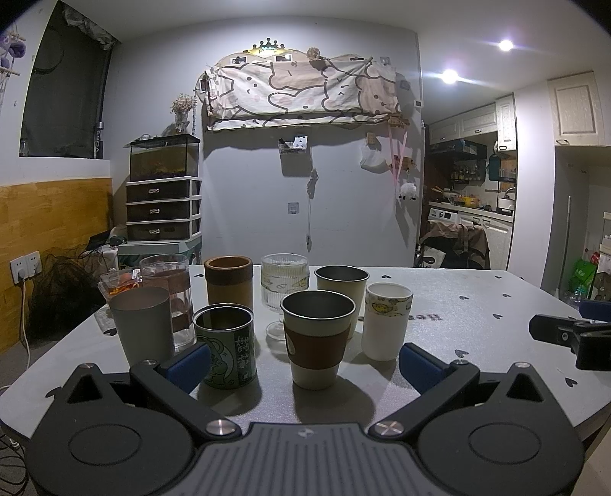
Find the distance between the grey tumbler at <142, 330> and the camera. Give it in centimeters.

27.3 centimeters

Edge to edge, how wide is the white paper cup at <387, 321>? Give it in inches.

2.4 inches

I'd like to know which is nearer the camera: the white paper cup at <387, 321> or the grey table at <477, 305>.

the white paper cup

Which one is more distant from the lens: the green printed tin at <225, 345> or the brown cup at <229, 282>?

the brown cup

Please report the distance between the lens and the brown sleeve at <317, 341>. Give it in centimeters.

29.7 centimeters

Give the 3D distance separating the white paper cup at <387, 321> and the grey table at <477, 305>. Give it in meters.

0.378 meters

